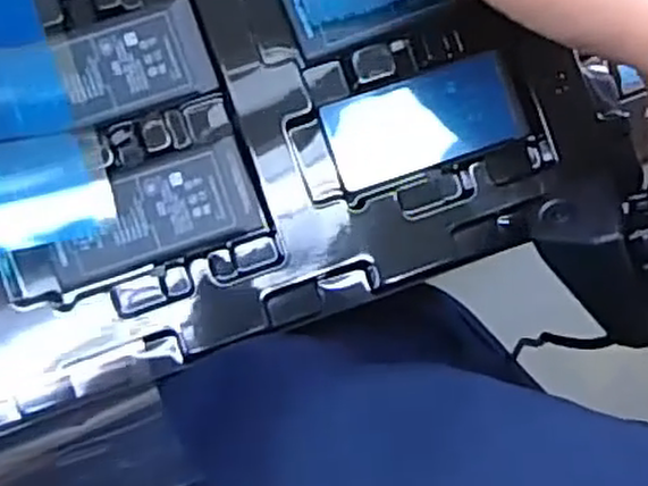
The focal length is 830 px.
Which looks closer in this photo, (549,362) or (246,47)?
(246,47)

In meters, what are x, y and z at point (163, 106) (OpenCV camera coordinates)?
(-0.060, -0.051, 0.311)

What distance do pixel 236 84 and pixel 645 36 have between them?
0.472 feet

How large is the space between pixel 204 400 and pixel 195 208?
0.264 feet

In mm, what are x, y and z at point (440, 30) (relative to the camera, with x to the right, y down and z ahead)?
(45, -83, 321)

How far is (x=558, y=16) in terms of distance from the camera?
251 mm

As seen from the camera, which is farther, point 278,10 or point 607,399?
point 607,399

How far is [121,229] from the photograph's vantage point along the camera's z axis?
1.003 feet

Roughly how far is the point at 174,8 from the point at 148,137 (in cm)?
5.0

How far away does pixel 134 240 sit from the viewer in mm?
306

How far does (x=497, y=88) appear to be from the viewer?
12.74 inches

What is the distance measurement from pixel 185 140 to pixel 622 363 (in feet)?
0.899

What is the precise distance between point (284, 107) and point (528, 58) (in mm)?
97

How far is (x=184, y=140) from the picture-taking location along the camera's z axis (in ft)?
1.020

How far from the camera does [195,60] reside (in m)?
0.313

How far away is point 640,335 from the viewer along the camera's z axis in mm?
313

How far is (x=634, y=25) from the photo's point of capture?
24.0 centimetres

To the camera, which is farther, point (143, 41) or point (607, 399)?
point (607, 399)

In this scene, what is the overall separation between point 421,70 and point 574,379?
21.8 cm

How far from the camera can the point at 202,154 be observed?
12.24 inches

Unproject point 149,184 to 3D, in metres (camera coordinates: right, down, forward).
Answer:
(-0.064, -0.022, 0.308)
